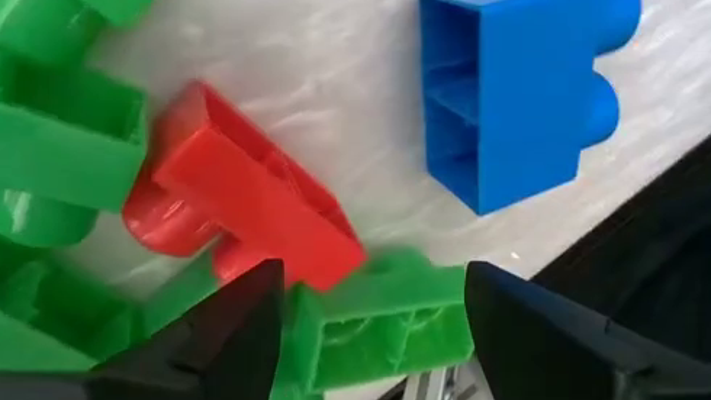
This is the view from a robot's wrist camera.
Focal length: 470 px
### Guess how far the red block @ <238, 202> is from the lens. (in cm) Round it. Leave out the unit.
12

### From where this photo was taken, how far away is the spot at <293, 83>? (in cm) Round it. Leave out the unit.
14

### I want to know how far the red block @ <238, 202> is from the blue block @ <524, 78>. (in cm) Round it. Leave out the unit.
8

### What depth would a depth sensor at the camera report for the blue block @ <524, 78>? (in cm) Round it. Leave out the unit.
13

### At what distance from the camera does the spot at <576, 310> appear? (in cm) Round it. Leave out the unit.
8

### Going by depth from the camera, is the spot at <195, 13> the nearer one relative to the spot at <392, 323>?
yes

### Please tell me the depth of the spot at <200, 168> as seen from the camera. (in cm) Round it. Leave out the unit.
11

### Tell me if the spot at <499, 371> is nearer to the camera than 20 cm.
yes

